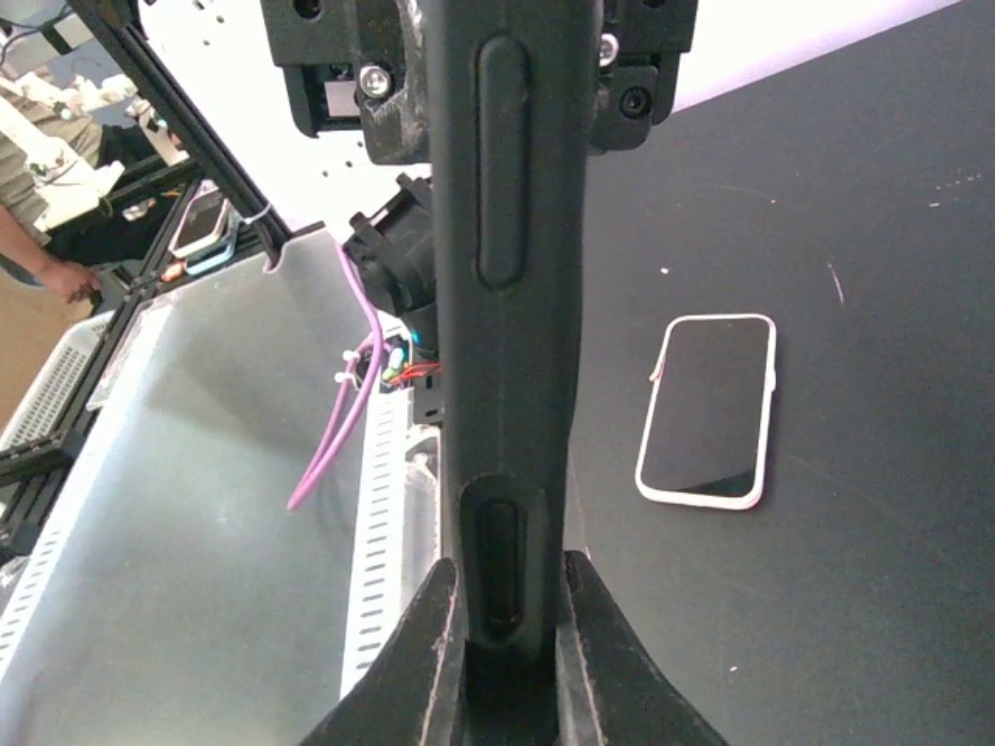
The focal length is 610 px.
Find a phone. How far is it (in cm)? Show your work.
Pixel: (703, 451)
Endpoints: (650, 401), (768, 415)
Size in the image = √((768 − 650)² + (415 − 401)²) = 119 px
Real size ≈ 7.7 cm
Distance from the camera = focal length × real size ÷ size in the image = 610 × 7.7 ÷ 119 = 39.5 cm
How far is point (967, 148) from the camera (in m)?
0.48
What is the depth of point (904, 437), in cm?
35.4
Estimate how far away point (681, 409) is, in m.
0.42
